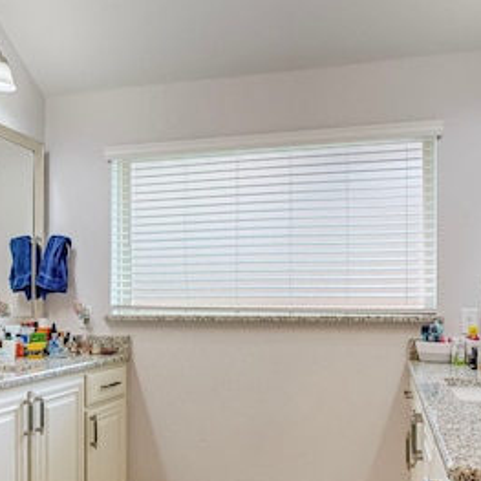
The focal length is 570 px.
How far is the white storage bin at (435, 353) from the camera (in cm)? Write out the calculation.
Endpoints: (414, 351), (451, 353)
True span ≈ 17.0 cm
Span in pixels = √((451 − 414)² + (353 − 351)²) = 37 px
Distance from the camera = focal length × true span ÷ span in pixels = 570 × 17.0 ÷ 37 = 261.9 cm
